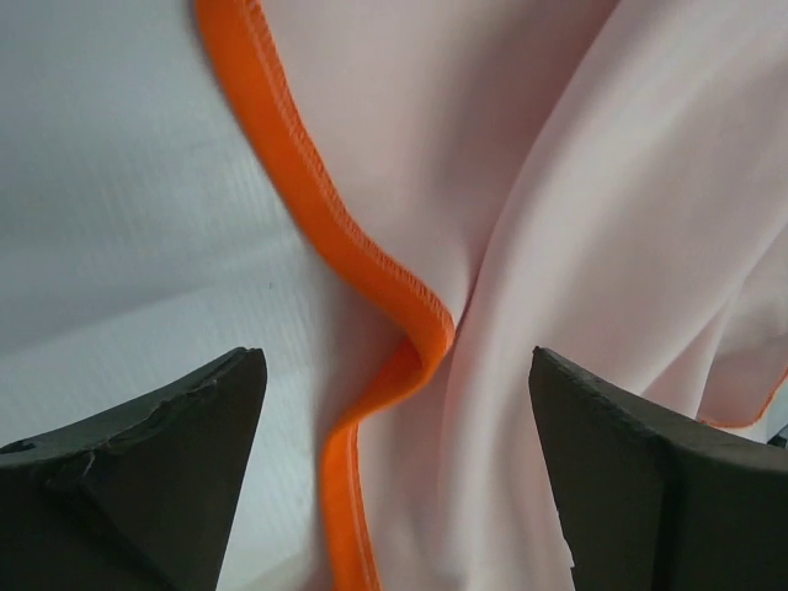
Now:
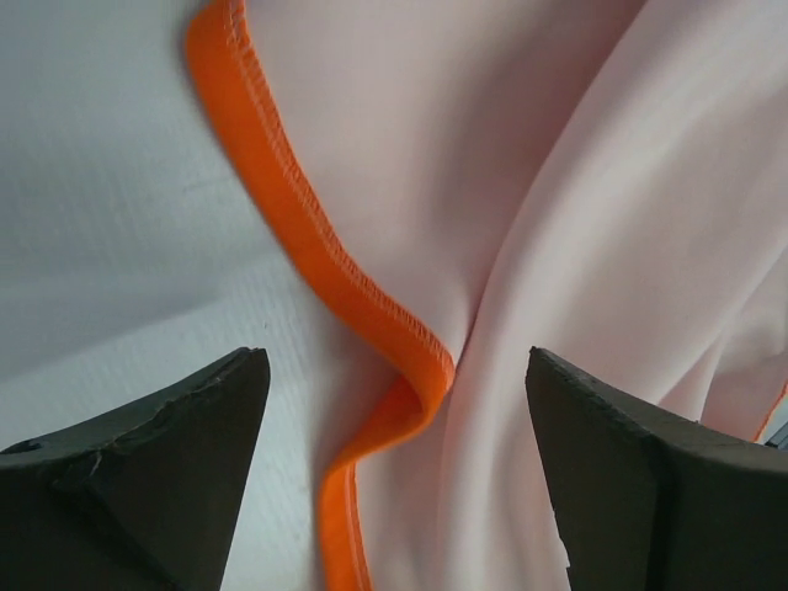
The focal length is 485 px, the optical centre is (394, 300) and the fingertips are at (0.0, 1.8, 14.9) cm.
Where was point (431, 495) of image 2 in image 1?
[433, 460]
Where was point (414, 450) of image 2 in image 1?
[415, 408]
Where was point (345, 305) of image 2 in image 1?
[348, 265]
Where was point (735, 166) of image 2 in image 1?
[735, 140]
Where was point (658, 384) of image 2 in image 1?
[662, 354]
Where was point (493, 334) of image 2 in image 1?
[492, 297]
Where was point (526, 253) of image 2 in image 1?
[524, 214]
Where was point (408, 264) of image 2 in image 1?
[410, 228]
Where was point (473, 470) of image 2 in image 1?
[473, 432]
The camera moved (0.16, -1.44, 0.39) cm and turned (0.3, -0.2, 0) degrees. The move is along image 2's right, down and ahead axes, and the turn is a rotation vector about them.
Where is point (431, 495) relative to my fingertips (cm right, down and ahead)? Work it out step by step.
Match in image 1: (433, 460)
Lens distortion: small
Corrected for the turn = (433, 460) rotated by (-0.3, 0.2, 0) degrees = (435, 463)
Parallax in y = 463 - 495 = -32 px
Pixels from centre = 463 - 300 = 163 px
Depth = (focal length * move down - pixels from centre * move ahead) / parallax = (485 * (-1.44) - 163 * 0.39) / (-32) = (-698.4 - 63.57) / (-32) = -761.97 / (-32) = 23.8 cm
Right of the camera = (x - centre x) * depth / focal length = (431 - 394) * 23.8 / 485 = 1.8 cm
Down from the camera = (y - centre y) * depth / focal length = (495 - 300) * 23.8 / 485 = 9.6 cm
From the fingertips = (right, down, depth) - fingertips = (1.8, 9.6, 23.8) - (0.0, 1.8, 14.9) = (1.8, 7.8, 8.9) cm
Between the fingers? no
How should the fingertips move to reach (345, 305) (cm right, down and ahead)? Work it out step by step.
Match in image 1: (348, 265)
Lens distortion: small
Corrected for the turn = (348, 265) rotated by (-0.3, 0.2, 0) degrees = (350, 268)
Parallax in y = 268 - 305 = -37 px
Pixels from centre = 268 - 300 = -32 px
Depth = (focal length * move down - pixels from centre * move ahead) / parallax = (485 * (-1.44) - (-32) * 0.39) / (-37) = (-698.4 - (-12.48)) / (-37) = -685.92 / (-37) = 18.5 cm
Right of the camera = (x - centre x) * depth / focal length = (345 - 394) * 18.5 / 485 = -1.9 cm
Down from the camera = (y - centre y) * depth / focal length = (305 - 300) * 18.5 / 485 = 0.2 cm
From the fingertips = (right, down, depth) - fingertips = (-1.9, 0.2, 18.5) - (0.0, 1.8, 14.9) = (-1.9, -1.6, 3.6) cm
Between the fingers? no
